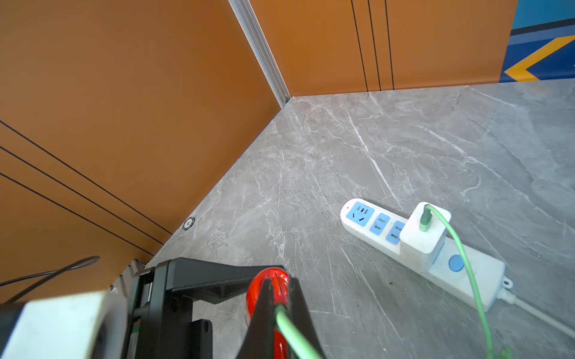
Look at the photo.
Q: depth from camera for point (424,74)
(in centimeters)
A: 48.6
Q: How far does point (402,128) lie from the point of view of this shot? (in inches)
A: 17.0
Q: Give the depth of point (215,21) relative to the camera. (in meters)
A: 0.594
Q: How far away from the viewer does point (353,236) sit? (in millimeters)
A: 333
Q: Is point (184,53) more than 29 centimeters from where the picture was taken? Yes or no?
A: Yes
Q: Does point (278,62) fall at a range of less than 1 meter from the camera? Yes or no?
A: Yes
